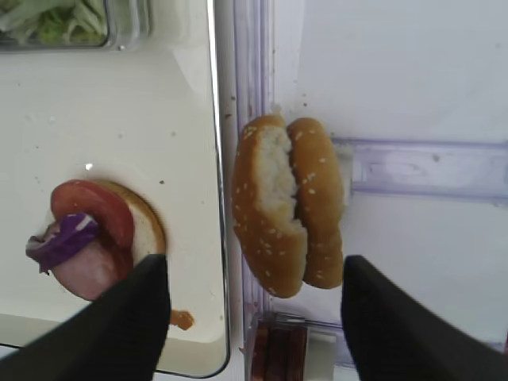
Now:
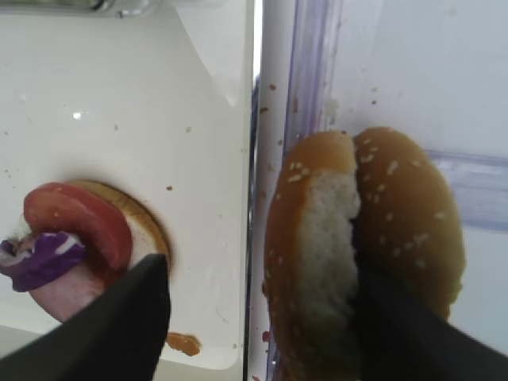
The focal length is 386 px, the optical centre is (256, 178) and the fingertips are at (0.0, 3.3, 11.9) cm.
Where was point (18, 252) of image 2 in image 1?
[46, 238]
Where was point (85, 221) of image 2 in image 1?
[97, 207]
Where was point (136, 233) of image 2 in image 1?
[136, 218]
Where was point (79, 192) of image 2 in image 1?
[93, 185]
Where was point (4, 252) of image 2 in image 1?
[33, 241]
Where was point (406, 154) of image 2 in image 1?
[308, 127]
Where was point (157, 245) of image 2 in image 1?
[154, 228]
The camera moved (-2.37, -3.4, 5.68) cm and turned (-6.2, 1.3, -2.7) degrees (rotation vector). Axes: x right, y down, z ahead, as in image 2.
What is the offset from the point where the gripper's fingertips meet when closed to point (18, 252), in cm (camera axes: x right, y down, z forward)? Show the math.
Match in image 1: (46, 238)
Lens distortion: small
Corrected for the turn = (46, 238) rotated by (6.2, -1.3, 2.7) degrees = (35, 186)
Disparity in y = 186 - 252 = -66 px
Pixels from centre = 186 - 178 = 8 px
Depth = (focal length * move down - pixels from centre * move ahead) / disparity = (386 * (-3.4) - 8 * 5.68) / (-66) = (-1312.4 - 45.44) / (-66) = -1357.84 / (-66) = 20.6 cm
Right of the camera: about -12.5 cm
Down from the camera: about 3.9 cm
From the fingertips = (right, down, depth) - fingertips = (-12.5, 3.9, 20.6) - (0.0, 3.3, 11.9) = (-12.5, 0.6, 8.7) cm
Would the fingertips close on that exact spot? no
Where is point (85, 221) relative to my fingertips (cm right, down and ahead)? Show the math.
Match in image 1: (97, 207)
Lens distortion: small
Corrected for the turn = (97, 207) rotated by (6.2, -1.3, 2.7) degrees = (87, 157)
Disparity in y = 157 - 221 = -64 px
Pixels from centre = 157 - 178 = -21 px
Depth = (focal length * move down - pixels from centre * move ahead) / disparity = (386 * (-3.4) - (-21) * 5.68) / (-64) = (-1312.4 - (-119.28)) / (-64) = -1193.12 / (-64) = 18.6 cm
Right of the camera = (x - centre x) * depth / focal length = (85 - 256) * 18.6 / 386 = -8.2 cm
Down from the camera = (y - centre y) * depth / focal length = (221 - 178) * 18.6 / 386 = 2.1 cm
From the fingertips = (right, down, depth) - fingertips = (-8.2, 2.1, 18.6) - (0.0, 3.3, 11.9) = (-8.2, -1.2, 6.7) cm
Would the fingertips close on that exact spot? no
